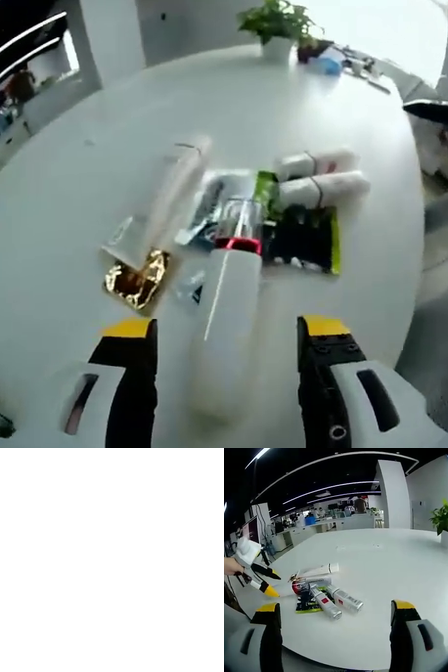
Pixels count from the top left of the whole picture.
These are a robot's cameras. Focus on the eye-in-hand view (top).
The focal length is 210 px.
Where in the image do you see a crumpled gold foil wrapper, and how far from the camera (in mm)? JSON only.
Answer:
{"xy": [138, 277], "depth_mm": 179}

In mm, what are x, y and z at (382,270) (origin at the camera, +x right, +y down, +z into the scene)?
(164, 46, 165)

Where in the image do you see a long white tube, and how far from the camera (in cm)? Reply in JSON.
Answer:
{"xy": [175, 186], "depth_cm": 22.4}

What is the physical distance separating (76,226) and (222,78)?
0.57 m

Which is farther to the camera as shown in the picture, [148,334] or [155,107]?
[155,107]

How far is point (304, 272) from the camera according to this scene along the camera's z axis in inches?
6.84

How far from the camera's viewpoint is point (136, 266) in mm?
184

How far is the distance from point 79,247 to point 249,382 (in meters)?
0.23

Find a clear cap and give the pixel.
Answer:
(240, 219)

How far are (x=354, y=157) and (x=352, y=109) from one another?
28.5 centimetres

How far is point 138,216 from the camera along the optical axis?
0.20m

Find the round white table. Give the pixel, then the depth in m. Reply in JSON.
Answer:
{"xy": [53, 255], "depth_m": 0.200}

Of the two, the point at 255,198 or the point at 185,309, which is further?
the point at 255,198

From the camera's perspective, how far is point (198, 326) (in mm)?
123

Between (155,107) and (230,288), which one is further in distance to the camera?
(155,107)

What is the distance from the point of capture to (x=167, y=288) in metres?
0.17

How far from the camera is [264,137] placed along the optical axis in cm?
29.7

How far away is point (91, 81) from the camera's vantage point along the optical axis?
69.5 centimetres

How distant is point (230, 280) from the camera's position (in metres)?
0.14

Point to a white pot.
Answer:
(278, 52)

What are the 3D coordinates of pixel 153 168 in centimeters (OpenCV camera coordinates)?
(-9.8, -7.8, 27.1)

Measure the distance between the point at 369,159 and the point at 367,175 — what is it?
0.173 feet
